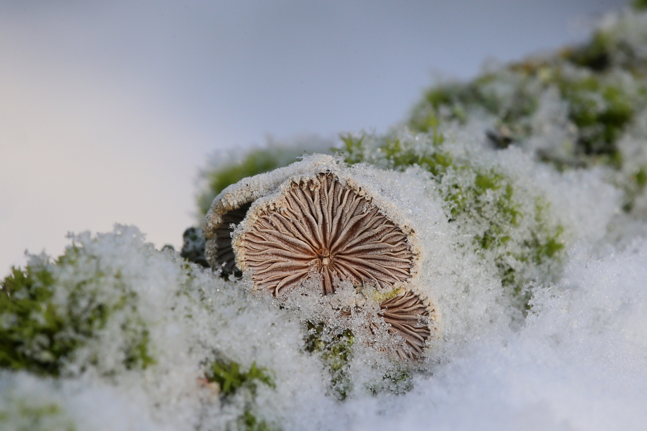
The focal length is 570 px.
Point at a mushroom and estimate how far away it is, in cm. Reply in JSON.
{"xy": [321, 239], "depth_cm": 5.6}
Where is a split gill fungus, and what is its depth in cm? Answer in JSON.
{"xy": [323, 244], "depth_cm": 5.7}
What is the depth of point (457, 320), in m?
0.06
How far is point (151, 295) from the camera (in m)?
0.05
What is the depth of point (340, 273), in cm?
5.8
